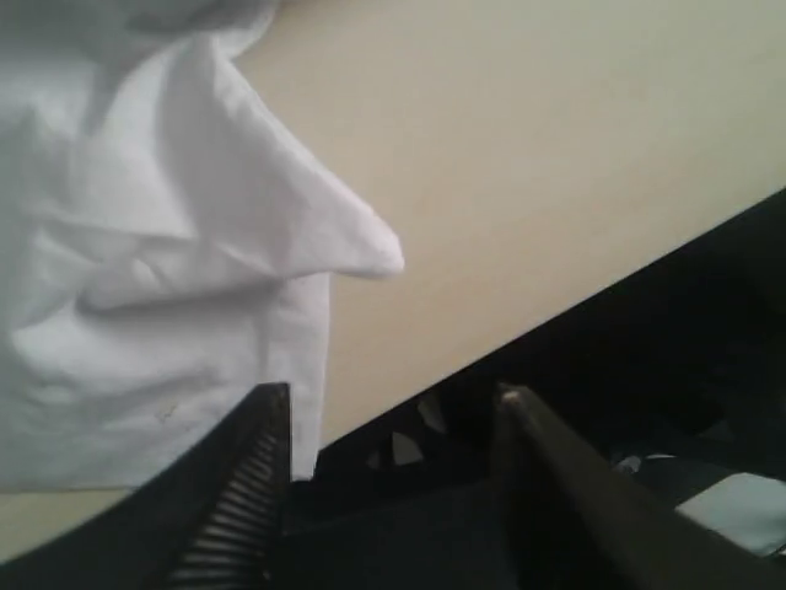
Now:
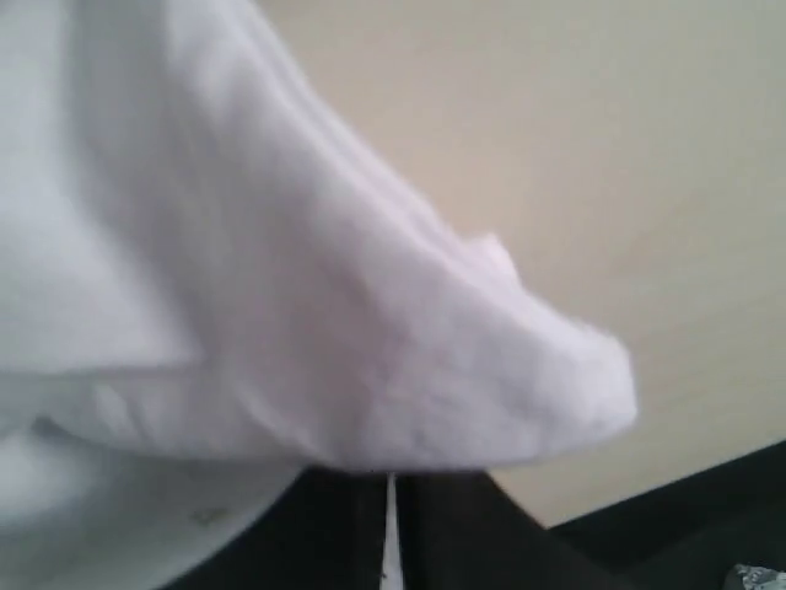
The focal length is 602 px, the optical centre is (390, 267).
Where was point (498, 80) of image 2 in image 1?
[352, 121]
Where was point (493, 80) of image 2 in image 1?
[350, 120]
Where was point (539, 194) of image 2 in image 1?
[376, 179]
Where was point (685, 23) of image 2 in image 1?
[433, 99]
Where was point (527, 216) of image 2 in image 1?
[371, 191]
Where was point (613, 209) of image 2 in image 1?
[413, 189]
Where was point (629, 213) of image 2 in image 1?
[421, 191]
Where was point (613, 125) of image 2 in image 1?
[408, 145]
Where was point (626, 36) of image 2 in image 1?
[408, 103]
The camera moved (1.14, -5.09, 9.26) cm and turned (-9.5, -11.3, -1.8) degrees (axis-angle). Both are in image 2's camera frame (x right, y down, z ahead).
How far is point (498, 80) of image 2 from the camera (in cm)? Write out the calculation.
In image 1: (352, 121)
Lens distortion: small
Without the rotation = (352, 121) rotated by (9.5, 11.3, 1.8) degrees = (479, 9)
Shift in y = 9 - 80 = -71 px
Pixels from centre = 9 - 267 = -258 px
Depth = (focal length × move down - pixels from centre × move ahead) / shift = (602 × (-5.09) - (-258) × 9.26) / (-71) = (-3064.18 - (-2389.08)) / (-71) = -675.1 / (-71) = 9.5 cm
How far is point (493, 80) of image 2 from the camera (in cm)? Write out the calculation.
In image 1: (350, 120)
Lens distortion: small
Without the rotation = (350, 120) rotated by (9.5, 11.3, 1.8) degrees = (477, 8)
Shift in y = 8 - 80 = -72 px
Pixels from centre = 8 - 267 = -259 px
Depth = (focal length × move down - pixels from centre × move ahead) / shift = (602 × (-5.09) - (-259) × 9.26) / (-72) = (-3064.18 - (-2398.34)) / (-72) = -665.84 / (-72) = 9.2 cm
